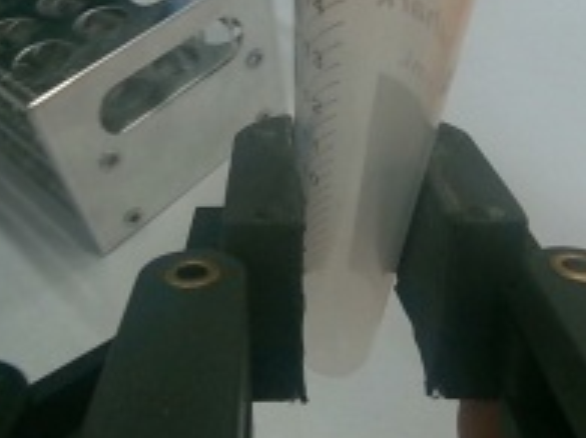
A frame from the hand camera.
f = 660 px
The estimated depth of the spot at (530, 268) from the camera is 7.4 centimetres.
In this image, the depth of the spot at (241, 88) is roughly 25.4 centimetres.
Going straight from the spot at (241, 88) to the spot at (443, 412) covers 13.9 centimetres.
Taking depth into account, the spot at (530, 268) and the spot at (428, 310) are 1.5 centimetres apart.
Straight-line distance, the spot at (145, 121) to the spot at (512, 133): 14.5 centimetres.
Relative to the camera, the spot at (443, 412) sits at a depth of 19.5 centimetres.
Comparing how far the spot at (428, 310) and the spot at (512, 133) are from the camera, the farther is the spot at (512, 133).
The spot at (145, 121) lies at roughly 22.6 centimetres from the camera.
